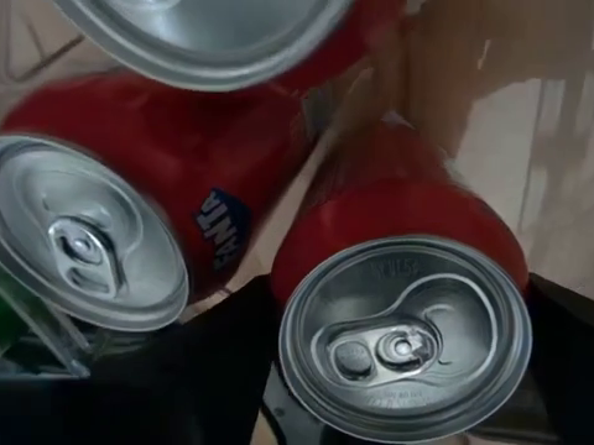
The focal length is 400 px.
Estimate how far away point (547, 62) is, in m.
0.166
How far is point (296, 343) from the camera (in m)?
0.084
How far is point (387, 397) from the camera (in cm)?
8.9
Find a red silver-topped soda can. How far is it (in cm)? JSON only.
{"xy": [399, 276], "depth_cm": 7.9}
